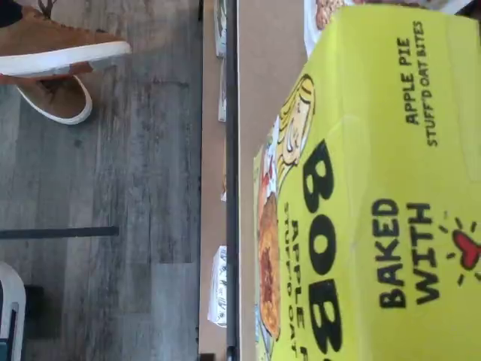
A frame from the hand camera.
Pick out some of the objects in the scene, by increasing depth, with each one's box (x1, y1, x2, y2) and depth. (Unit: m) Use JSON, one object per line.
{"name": "black metal bar", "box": [226, 0, 240, 361], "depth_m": 0.282}
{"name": "white plastic package", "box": [207, 246, 227, 327], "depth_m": 0.716}
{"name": "brown shoe", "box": [0, 6, 132, 78], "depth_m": 0.874}
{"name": "white plastic package", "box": [218, 59, 227, 122], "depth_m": 0.934}
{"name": "white plastic package", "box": [214, 0, 227, 57], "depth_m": 0.934}
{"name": "black metal bar", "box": [0, 226, 119, 240], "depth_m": 0.968}
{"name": "brown shoe", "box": [17, 76, 92, 125], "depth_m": 0.975}

